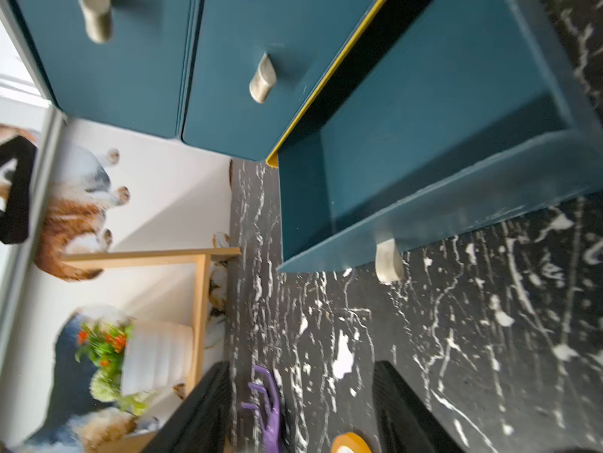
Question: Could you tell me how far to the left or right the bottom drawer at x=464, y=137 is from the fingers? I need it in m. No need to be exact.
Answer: From here, 0.10 m to the right.

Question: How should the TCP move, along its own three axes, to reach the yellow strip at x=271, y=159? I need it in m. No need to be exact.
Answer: 0.03 m to the left, 0.04 m up and 0.18 m forward, gripper frame.

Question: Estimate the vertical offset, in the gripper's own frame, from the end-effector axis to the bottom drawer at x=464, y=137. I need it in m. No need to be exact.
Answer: I'd say 0.07 m up.

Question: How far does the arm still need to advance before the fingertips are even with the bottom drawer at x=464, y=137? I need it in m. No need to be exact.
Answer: 0.10 m ahead.

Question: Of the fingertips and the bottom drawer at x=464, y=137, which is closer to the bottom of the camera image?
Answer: The fingertips are nearer the bottom of the camera image than the bottom drawer at x=464, y=137.

